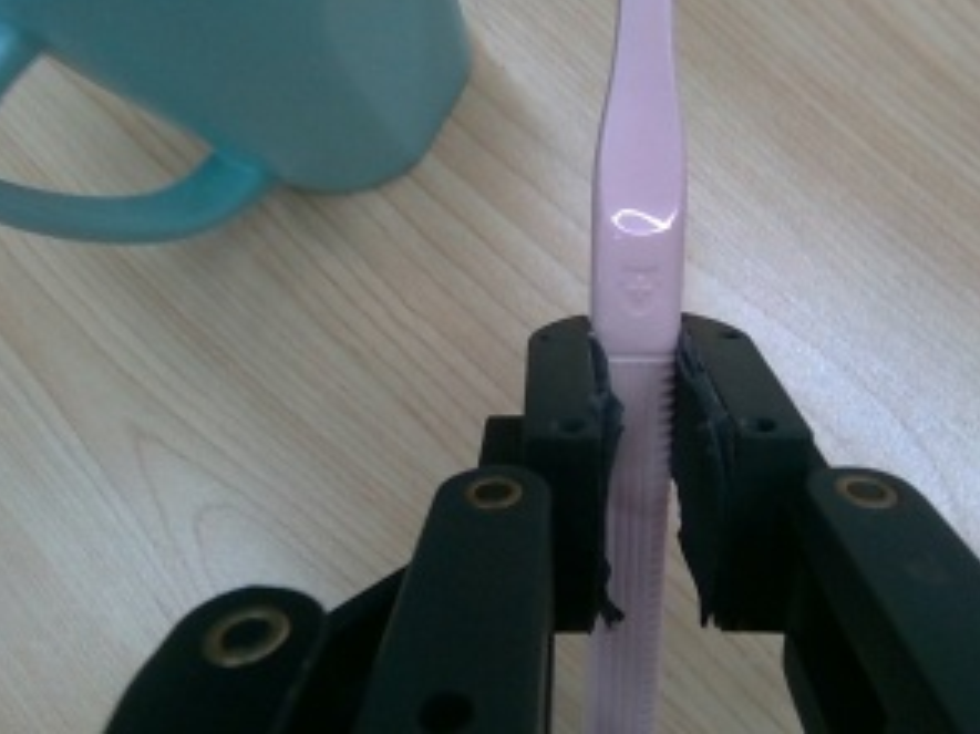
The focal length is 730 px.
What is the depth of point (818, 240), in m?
0.183
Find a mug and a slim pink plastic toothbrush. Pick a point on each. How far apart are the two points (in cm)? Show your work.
Mug: pixel (284, 41), depth ≈ 12.7 cm
Slim pink plastic toothbrush: pixel (636, 207), depth ≈ 9.3 cm
Offset across the image ≈ 6.9 cm
Depth offset = 12.7 - 9.3 = 3.4 cm
Total distance = √(offset across the image² + depth offset²) = √(6.9² + 3.4²) = 7.7 cm
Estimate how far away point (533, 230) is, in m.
0.192
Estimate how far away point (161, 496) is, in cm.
19.2
